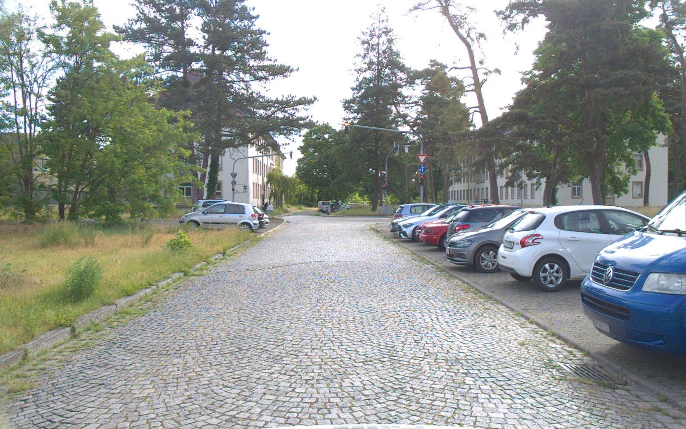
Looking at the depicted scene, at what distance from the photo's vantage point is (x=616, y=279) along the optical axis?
574 cm

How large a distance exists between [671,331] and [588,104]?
2824 cm

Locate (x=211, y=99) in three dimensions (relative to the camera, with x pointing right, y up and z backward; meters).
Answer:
(-10.73, 8.28, -45.05)

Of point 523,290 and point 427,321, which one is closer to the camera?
point 427,321

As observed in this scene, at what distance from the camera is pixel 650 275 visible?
17.7 ft

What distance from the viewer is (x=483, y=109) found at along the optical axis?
46936 millimetres

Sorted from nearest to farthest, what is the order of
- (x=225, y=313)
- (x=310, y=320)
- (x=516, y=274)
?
(x=310, y=320), (x=225, y=313), (x=516, y=274)

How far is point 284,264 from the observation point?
47.6 ft

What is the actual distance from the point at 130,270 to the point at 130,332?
4268 millimetres

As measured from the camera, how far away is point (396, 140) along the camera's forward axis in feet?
216

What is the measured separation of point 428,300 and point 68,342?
5169mm

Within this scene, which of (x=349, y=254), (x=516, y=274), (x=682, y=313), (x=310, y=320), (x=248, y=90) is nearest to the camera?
(x=682, y=313)

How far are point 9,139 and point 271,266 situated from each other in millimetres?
19569

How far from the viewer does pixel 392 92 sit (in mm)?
67481

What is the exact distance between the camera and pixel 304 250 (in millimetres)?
18543

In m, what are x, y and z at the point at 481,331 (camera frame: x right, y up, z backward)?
(1.62, -1.40, -7.02)

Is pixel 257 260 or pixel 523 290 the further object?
pixel 257 260

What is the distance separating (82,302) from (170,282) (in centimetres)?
325

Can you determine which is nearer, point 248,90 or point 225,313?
point 225,313

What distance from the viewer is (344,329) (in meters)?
6.93

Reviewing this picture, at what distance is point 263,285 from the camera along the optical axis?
35.9 ft

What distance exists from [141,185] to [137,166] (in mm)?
847

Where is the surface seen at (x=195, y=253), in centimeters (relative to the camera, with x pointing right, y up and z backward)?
(-392, -103, -1481)
